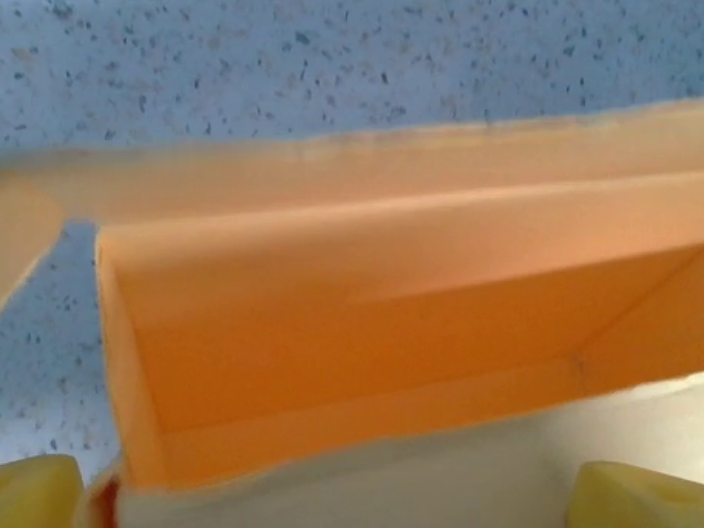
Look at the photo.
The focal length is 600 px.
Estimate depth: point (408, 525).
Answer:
3.3 inches
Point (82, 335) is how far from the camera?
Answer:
6.6 inches
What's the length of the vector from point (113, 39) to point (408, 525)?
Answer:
6.2 inches
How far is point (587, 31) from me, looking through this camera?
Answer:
8.7 inches
